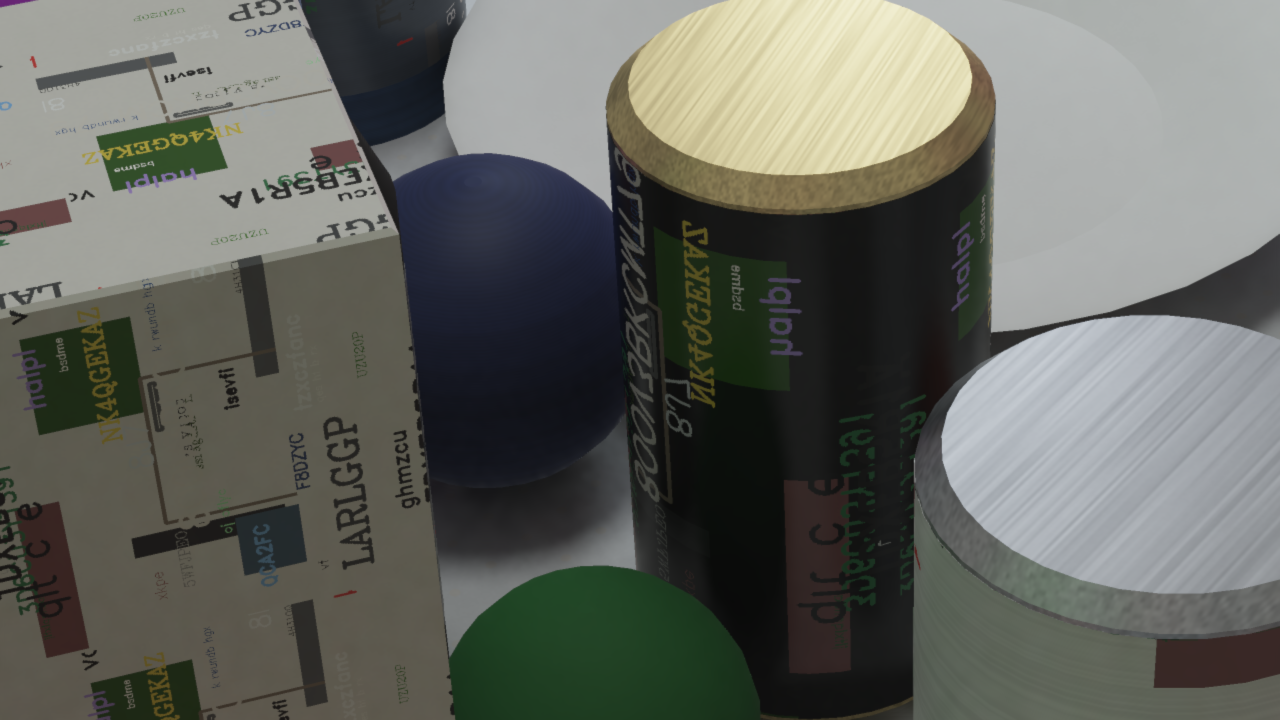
- Find the depth of the ball located at column 510, row 317. Give it in inches. Number only.
= 23.9
- Please tell me the depth of the can located at column 797, row 320 as seen from the camera. Give it in inches. Number only.
= 20.9
- I'm wondering how far the ball located at column 510, row 317 is from the can located at column 797, row 320. Give it in inches. Number only.
= 3.6
